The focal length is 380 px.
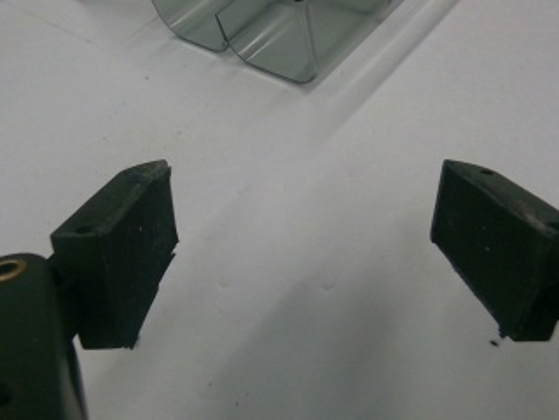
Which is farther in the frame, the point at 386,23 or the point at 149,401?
the point at 386,23

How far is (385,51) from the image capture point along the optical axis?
0.603 feet

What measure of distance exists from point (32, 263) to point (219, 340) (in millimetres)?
67

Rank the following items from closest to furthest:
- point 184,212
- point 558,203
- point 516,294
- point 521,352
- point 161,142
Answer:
point 516,294 < point 521,352 < point 558,203 < point 184,212 < point 161,142

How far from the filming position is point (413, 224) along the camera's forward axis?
13.1cm

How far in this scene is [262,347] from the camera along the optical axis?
120mm

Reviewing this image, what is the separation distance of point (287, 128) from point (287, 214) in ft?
0.148

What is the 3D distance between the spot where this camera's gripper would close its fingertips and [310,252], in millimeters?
33

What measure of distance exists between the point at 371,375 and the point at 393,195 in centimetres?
6.3

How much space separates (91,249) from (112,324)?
1.7cm

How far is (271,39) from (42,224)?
0.482 feet

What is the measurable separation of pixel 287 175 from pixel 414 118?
0.059 m

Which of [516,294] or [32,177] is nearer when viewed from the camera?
[516,294]

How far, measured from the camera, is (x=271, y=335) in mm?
121

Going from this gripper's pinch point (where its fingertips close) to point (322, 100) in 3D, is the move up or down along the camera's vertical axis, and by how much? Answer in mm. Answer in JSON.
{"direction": "up", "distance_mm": 46}

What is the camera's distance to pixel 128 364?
12.6 cm

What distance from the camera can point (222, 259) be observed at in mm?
141

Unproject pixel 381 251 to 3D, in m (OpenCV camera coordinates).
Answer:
(0.035, 0.014, 0.129)

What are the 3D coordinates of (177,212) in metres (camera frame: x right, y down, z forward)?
(-0.042, 0.001, 0.157)

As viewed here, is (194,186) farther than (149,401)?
Yes

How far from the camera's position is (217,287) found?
135 millimetres

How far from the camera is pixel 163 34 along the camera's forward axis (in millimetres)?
238

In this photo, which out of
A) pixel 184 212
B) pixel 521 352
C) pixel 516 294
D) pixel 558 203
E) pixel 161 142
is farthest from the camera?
pixel 161 142

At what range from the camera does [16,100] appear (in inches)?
9.16

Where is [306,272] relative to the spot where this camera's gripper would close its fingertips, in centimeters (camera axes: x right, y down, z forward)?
(0.3, 2.6, 2.3)

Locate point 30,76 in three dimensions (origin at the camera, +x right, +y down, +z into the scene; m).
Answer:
(-0.161, -0.086, 0.246)

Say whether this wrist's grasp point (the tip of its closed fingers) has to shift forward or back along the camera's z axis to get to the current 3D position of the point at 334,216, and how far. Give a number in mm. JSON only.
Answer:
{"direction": "forward", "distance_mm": 33}
